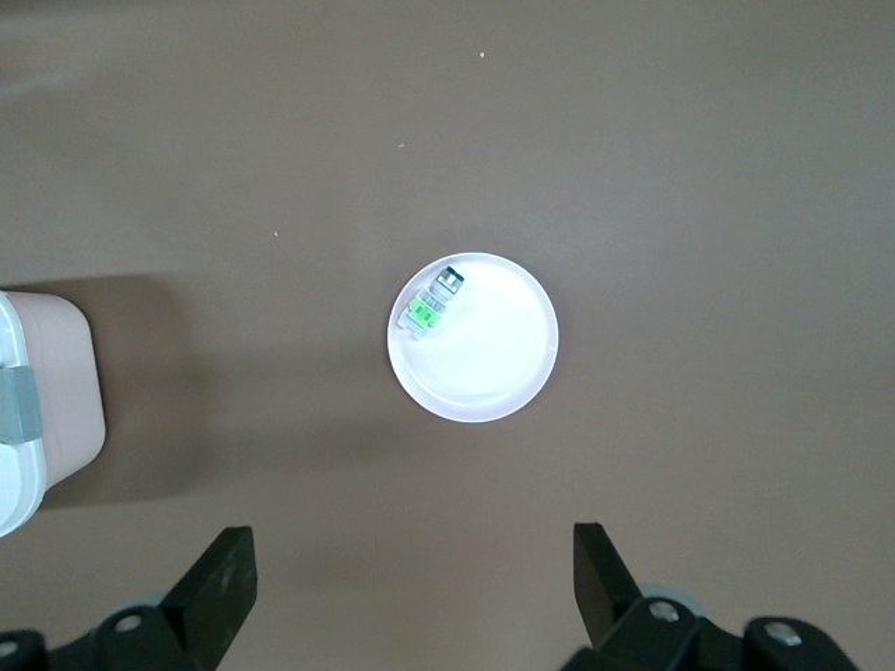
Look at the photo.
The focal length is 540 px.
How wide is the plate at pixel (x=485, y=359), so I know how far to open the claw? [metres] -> I'd say 0.185 metres.
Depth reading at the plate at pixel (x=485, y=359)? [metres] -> Somewhere near 0.601 metres.
